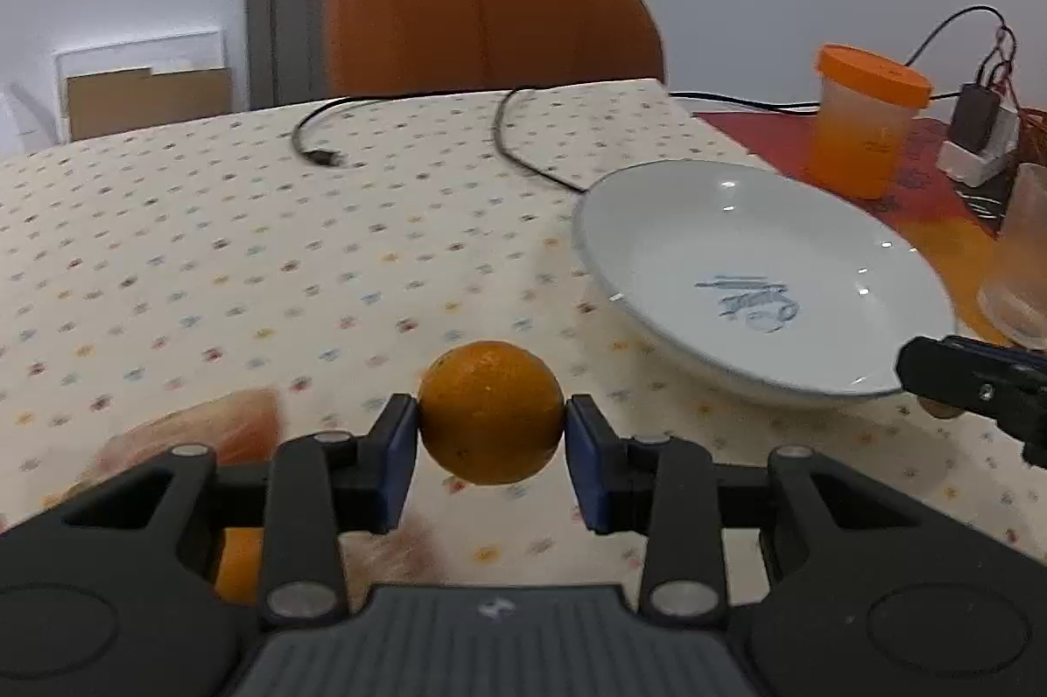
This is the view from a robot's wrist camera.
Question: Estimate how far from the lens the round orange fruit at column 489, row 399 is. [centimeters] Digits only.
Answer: 13.1

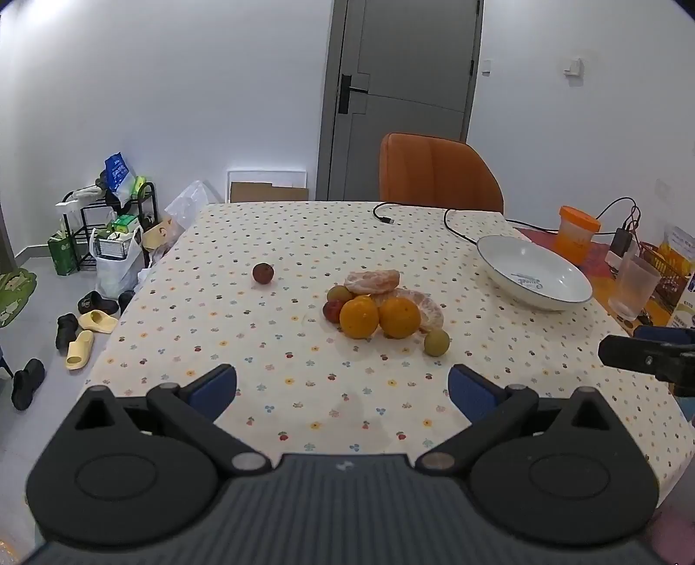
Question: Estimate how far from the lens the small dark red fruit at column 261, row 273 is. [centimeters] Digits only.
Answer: 38.1

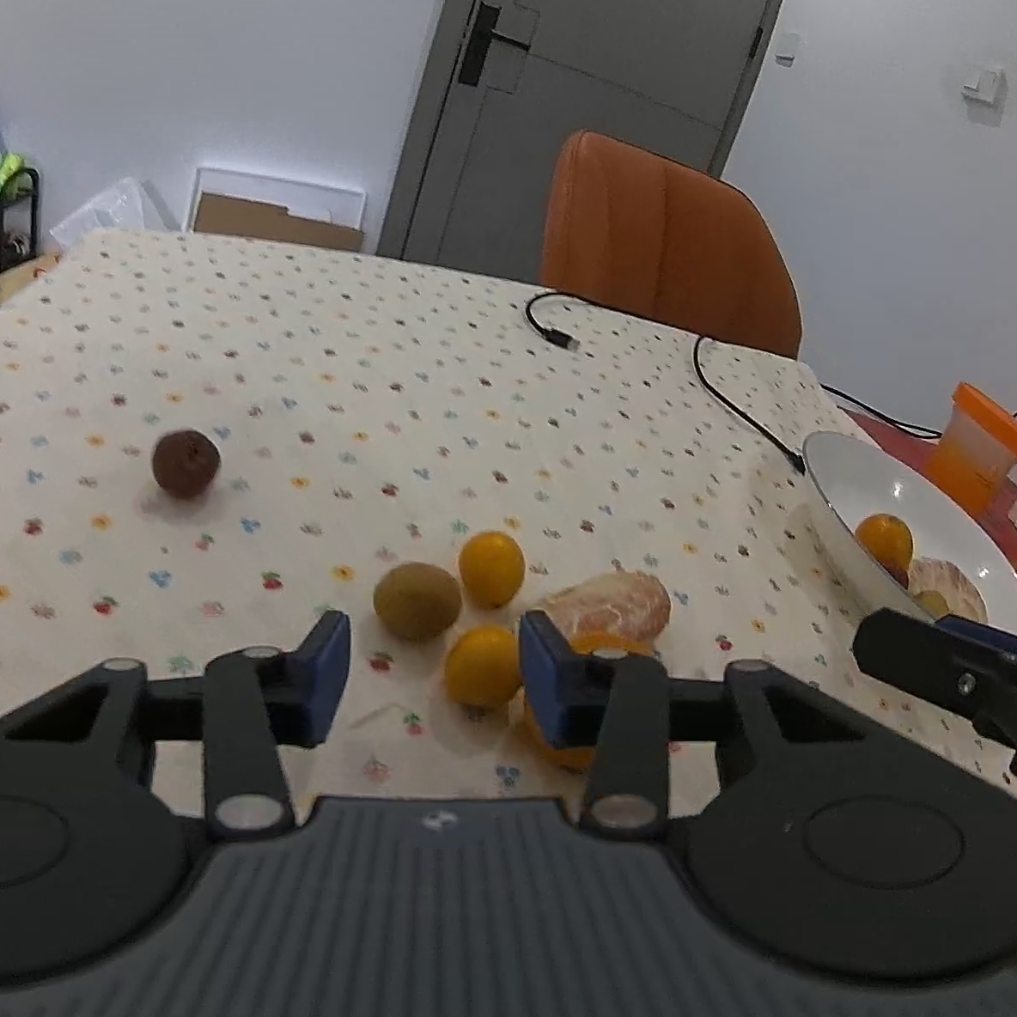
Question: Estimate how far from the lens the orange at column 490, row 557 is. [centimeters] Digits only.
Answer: 22.0

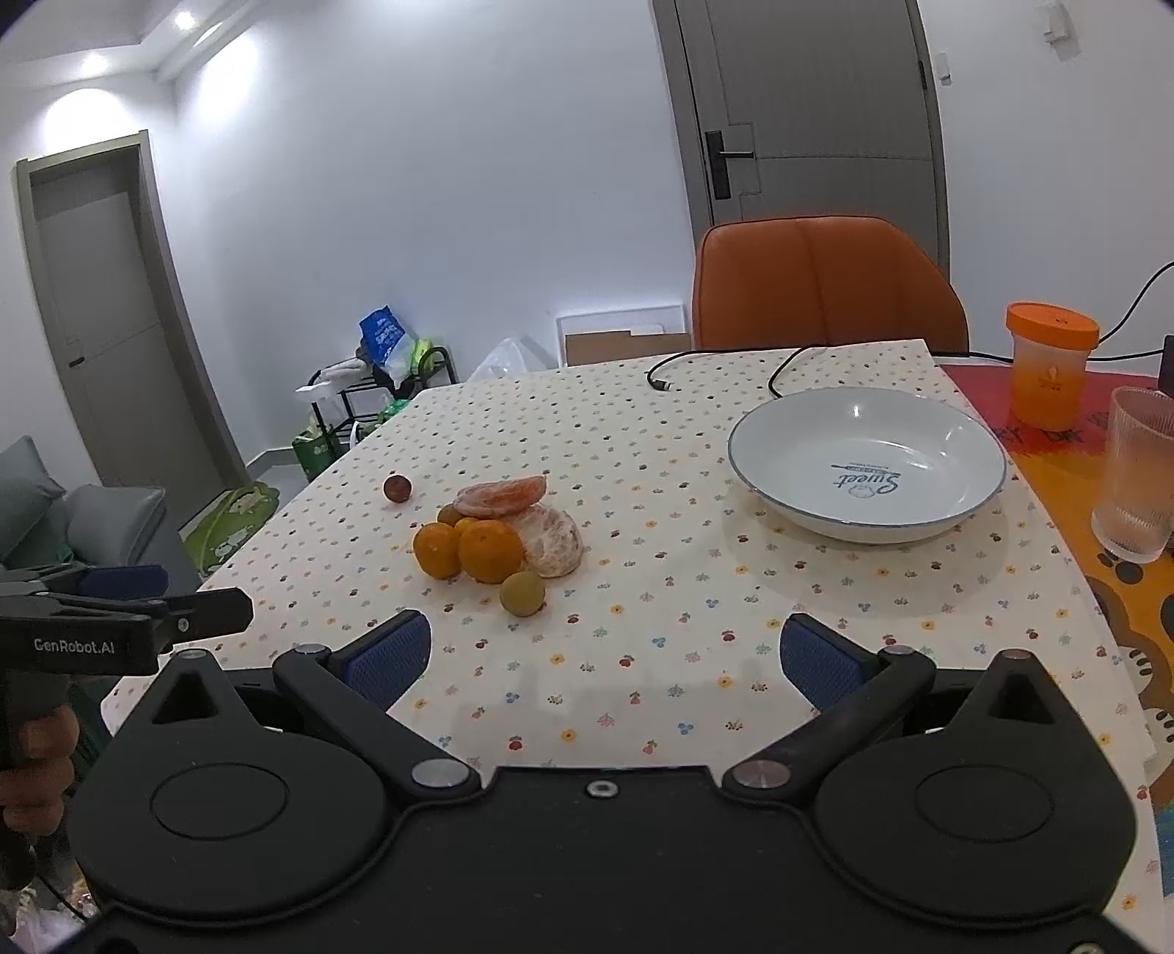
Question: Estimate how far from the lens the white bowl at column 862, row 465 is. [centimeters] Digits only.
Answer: 39.3

